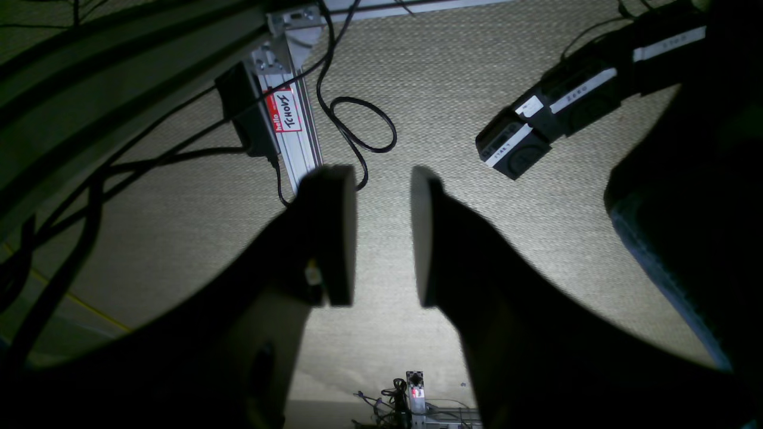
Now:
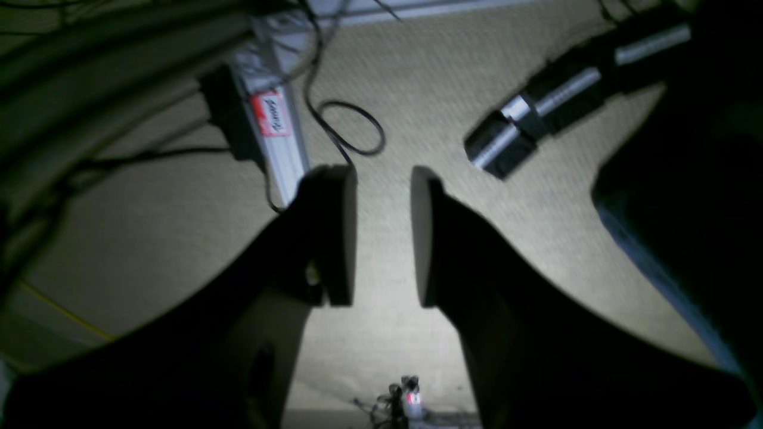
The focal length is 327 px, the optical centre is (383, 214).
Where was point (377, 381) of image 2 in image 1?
[382, 375]
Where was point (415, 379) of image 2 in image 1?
[419, 374]
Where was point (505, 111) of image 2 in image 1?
[518, 108]
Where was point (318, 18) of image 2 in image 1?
[331, 12]
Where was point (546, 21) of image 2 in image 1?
[562, 18]
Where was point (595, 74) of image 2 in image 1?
[610, 70]
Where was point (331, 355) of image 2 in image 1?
[337, 348]
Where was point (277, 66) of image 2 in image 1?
[290, 61]
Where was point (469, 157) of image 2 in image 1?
[480, 155]
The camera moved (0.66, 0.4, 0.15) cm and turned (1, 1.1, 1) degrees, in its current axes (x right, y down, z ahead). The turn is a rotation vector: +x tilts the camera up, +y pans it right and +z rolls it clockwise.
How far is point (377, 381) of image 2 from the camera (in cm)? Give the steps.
Match in image 1: (382, 375)
Lens distortion: small
Corrected for the turn = (382, 375) rotated by (-1, -1.1, -1) degrees = (379, 382)
Parallax in x = 379 − 377 = 2 px, too small to triangulate
Estimated depth ≈ 127.2 cm
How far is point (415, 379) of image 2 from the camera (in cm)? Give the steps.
Match in image 1: (419, 374)
Lens distortion: small
Corrected for the turn = (419, 374) rotated by (-1, -1.1, -1) degrees = (416, 380)
Parallax in x = 416 − 415 = 1 px, too small to triangulate
Estimated depth ≈ 125.9 cm
